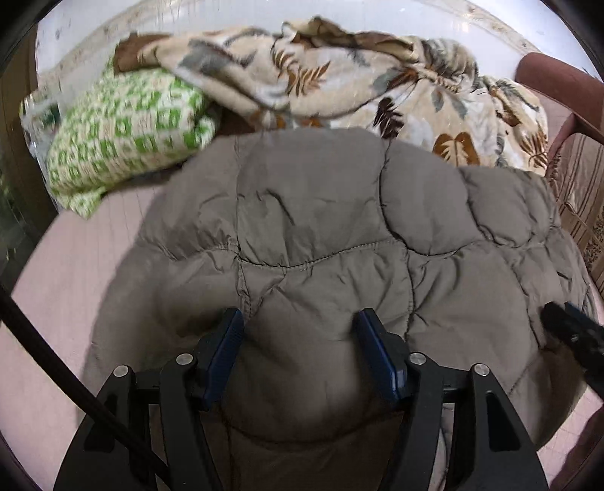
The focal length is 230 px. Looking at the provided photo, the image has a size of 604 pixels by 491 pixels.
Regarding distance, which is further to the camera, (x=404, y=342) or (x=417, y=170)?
(x=417, y=170)

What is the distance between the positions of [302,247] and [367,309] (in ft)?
0.166

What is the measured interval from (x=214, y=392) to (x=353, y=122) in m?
0.388

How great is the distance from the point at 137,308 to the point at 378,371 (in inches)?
5.29

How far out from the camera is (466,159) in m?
0.329

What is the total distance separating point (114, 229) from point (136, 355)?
13.05 inches

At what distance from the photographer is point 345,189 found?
0.139 meters

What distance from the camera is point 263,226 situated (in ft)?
0.443

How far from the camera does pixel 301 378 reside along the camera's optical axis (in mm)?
95

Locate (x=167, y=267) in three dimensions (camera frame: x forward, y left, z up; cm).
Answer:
(13.4, 8.7, -1.0)

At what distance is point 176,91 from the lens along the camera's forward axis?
0.252m

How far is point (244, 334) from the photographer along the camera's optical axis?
113 millimetres

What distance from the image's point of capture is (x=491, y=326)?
0.344ft

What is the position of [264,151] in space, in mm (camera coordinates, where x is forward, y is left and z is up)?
(147, 25, 68)

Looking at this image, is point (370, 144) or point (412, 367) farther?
point (370, 144)

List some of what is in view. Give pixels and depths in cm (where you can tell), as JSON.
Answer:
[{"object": "fleecy leaf-print blanket", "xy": [378, 83], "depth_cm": 30.7}, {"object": "pink quilted bed", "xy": [76, 264]}]

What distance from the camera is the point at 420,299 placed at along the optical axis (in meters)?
0.116

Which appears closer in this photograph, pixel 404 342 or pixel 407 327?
pixel 404 342
